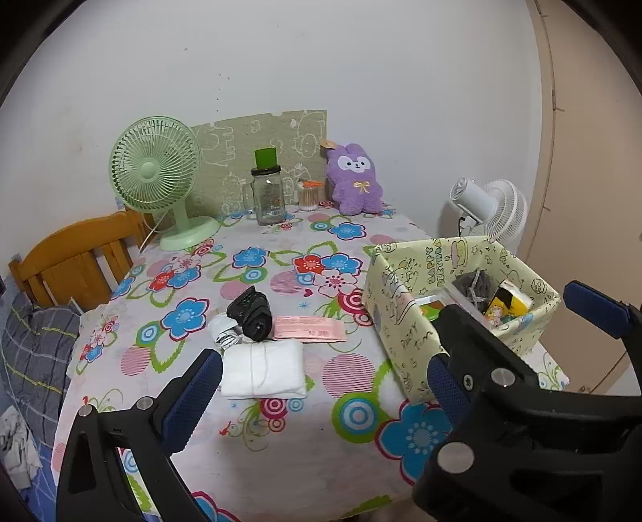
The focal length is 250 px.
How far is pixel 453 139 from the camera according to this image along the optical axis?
2.272ft

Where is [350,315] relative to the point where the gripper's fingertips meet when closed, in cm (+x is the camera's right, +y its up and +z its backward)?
(3.6, -1.2, -19.8)

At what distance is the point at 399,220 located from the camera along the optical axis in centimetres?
59.1

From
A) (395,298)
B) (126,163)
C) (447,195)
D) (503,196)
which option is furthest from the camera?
(447,195)

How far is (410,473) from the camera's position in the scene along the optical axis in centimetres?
15.8

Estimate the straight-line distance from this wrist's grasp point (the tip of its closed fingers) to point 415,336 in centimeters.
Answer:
9.4

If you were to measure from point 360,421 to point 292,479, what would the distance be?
86 millimetres

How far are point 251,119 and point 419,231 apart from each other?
1.741ft

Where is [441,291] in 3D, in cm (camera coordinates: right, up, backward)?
(16.8, -1.5, -32.6)

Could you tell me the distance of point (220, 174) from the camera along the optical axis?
0.616 m

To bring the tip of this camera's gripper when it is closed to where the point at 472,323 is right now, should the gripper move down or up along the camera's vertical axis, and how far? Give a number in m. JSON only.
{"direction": "up", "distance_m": 0.020}

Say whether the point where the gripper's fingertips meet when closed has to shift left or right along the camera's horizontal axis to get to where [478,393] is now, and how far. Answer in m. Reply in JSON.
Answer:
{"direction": "right", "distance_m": 0.039}

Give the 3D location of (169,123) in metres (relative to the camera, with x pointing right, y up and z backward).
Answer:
(-0.301, 0.307, -0.340)

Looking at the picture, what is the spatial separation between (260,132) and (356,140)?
28.3 centimetres

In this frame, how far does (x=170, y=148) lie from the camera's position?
363 millimetres

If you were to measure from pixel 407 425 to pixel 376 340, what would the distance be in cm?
11.5

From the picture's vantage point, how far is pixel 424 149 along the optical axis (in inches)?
27.59

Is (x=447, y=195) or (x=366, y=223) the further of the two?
(x=447, y=195)

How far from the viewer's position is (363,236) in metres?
0.520

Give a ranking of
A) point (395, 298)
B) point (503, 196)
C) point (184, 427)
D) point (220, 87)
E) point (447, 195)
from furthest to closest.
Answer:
point (447, 195), point (503, 196), point (220, 87), point (395, 298), point (184, 427)

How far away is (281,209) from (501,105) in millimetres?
989

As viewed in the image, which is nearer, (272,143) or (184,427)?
(184,427)

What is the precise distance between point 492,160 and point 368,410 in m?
1.059

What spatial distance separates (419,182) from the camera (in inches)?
30.31

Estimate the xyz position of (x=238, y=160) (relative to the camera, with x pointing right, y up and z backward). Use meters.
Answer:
(-0.241, 0.338, -0.608)

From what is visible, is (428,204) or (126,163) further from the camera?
(428,204)

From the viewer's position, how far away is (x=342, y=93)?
55.6 centimetres
